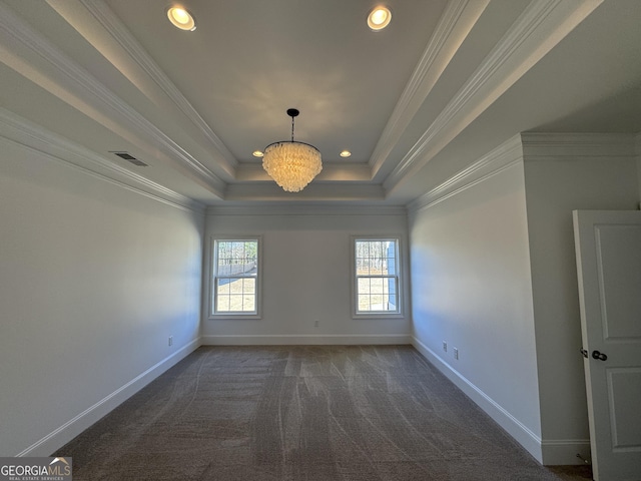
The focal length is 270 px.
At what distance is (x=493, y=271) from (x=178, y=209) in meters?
4.43

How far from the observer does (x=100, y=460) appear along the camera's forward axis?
84.3 inches

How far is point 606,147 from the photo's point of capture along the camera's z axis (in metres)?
2.24

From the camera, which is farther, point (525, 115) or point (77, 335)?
point (77, 335)

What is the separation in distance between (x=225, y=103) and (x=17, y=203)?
70.7 inches

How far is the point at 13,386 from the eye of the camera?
6.37 feet

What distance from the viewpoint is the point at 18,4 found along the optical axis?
125 cm

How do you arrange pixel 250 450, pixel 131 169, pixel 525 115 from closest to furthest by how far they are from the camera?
1. pixel 525 115
2. pixel 250 450
3. pixel 131 169

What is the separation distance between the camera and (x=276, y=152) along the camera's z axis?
2.53 metres

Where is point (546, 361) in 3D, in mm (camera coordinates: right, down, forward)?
(1837, 981, 2172)

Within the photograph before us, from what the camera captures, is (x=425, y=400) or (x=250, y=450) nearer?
(x=250, y=450)

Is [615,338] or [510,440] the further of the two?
[510,440]

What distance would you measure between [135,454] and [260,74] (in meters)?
3.28

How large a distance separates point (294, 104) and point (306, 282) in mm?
3336

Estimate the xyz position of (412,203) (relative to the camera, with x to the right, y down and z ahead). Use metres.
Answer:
(1.70, -0.68, 4.97)

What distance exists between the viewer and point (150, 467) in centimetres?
208

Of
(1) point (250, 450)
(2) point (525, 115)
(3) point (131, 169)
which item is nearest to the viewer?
(2) point (525, 115)

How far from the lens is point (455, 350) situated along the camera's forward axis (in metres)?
3.45

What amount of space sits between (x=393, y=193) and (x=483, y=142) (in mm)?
2016

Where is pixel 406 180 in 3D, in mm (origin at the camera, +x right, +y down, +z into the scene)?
(1191, -829, 3715)

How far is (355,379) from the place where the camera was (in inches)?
142

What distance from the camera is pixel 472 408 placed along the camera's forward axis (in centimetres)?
289

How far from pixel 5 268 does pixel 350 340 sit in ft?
14.9
